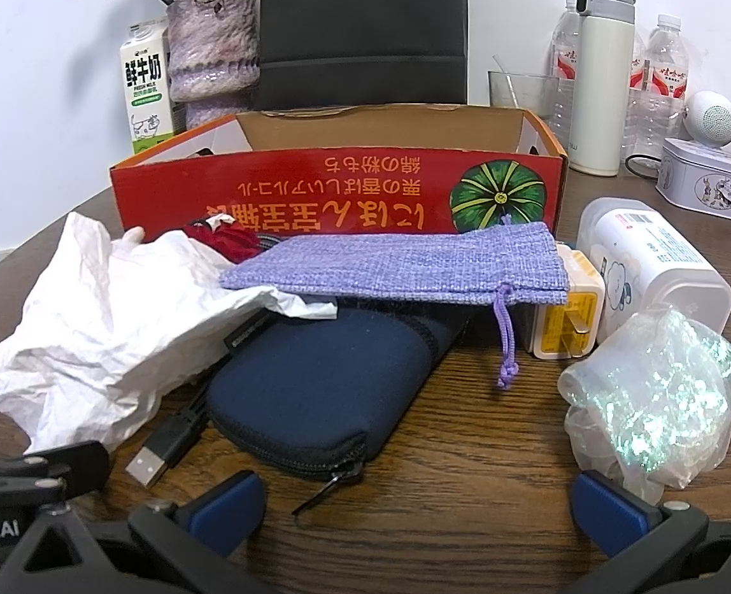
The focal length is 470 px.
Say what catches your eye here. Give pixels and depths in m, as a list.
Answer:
- round white speaker (713, 119): 0.463 m
- purple woven drawstring bag (401, 272): 0.192 m
- tin (710, 179): 0.374 m
- white thermos (605, 77): 0.425 m
- black USB plug (156, 459): 0.158 m
- white plastic jar (649, 268): 0.152 m

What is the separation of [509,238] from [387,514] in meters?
0.135

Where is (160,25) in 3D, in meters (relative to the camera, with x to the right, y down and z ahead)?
(-0.305, -0.399, 0.559)

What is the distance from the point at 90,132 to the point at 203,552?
0.910 meters

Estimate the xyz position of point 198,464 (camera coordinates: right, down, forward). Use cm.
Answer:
(-6.5, 6.1, 16.4)

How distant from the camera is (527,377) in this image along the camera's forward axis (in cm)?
19.3

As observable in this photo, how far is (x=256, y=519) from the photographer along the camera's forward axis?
12.4 centimetres

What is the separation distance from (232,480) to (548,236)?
0.168m

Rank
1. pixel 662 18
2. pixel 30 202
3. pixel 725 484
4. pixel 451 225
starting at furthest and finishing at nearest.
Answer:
pixel 30 202, pixel 662 18, pixel 451 225, pixel 725 484

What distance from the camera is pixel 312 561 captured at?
12.8 cm

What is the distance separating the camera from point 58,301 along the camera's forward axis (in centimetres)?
16.0

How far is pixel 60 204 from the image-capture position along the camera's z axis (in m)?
0.835

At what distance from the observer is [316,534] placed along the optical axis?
0.447 feet

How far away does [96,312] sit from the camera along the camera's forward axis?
0.157m

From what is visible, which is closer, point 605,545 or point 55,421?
point 605,545

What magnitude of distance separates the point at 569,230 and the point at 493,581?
0.939ft

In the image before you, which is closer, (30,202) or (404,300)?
(404,300)

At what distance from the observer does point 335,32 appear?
1.644 feet
